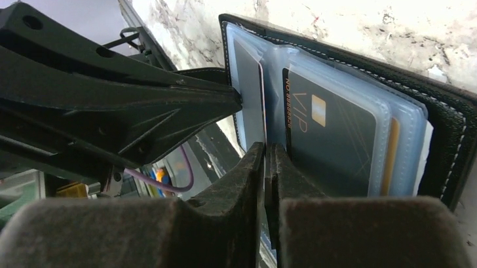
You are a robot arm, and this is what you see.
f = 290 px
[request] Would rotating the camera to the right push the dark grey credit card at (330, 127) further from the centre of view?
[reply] No
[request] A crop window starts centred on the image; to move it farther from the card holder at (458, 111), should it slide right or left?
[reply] Left
